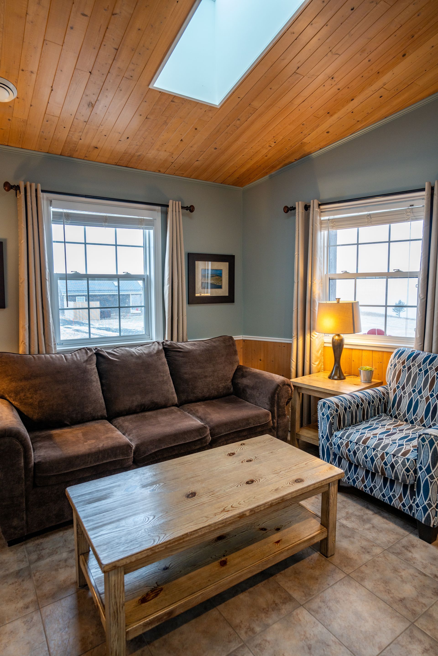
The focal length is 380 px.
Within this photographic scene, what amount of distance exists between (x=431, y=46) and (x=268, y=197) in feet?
6.22

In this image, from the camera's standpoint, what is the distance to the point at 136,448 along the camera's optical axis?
243 cm

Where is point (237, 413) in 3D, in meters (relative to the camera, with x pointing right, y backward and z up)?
(0.15, -2.94, -0.67)

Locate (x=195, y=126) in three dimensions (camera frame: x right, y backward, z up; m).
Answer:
(-0.19, -3.01, 1.61)

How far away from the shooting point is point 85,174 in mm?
3281

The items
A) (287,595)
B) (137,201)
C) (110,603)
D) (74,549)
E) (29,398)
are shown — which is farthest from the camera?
(137,201)

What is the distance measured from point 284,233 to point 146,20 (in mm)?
2204

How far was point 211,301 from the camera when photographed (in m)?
4.06

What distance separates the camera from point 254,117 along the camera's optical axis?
2.94 metres

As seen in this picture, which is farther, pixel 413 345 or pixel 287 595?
pixel 413 345

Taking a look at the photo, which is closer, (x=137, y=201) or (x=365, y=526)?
(x=365, y=526)

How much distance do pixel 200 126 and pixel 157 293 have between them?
5.01ft

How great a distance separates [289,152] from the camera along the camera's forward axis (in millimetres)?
3486

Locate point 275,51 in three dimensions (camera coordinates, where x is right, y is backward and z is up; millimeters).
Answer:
(348, -2305, 1700)

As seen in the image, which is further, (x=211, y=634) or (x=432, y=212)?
(x=432, y=212)

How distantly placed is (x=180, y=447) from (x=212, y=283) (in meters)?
1.99

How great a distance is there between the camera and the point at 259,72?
246 centimetres

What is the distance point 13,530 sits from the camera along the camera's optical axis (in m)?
2.07

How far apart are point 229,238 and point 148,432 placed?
8.06 feet

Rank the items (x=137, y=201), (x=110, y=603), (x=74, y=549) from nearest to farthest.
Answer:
1. (x=110, y=603)
2. (x=74, y=549)
3. (x=137, y=201)

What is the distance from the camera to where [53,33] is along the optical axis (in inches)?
78.8

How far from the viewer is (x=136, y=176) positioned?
3545 millimetres

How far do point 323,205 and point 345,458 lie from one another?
7.17ft
